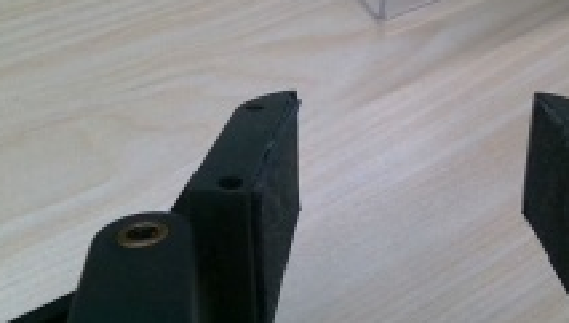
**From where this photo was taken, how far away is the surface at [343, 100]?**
Estimated at 19.8 cm.

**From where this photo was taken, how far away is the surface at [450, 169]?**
Estimated at 18.0 cm.

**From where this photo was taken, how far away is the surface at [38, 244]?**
Estimated at 17.5 cm.

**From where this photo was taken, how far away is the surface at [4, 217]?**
Estimated at 18.0 cm.

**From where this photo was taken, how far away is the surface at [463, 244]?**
Estimated at 16.6 cm.

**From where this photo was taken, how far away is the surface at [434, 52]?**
Estimated at 20.8 cm.

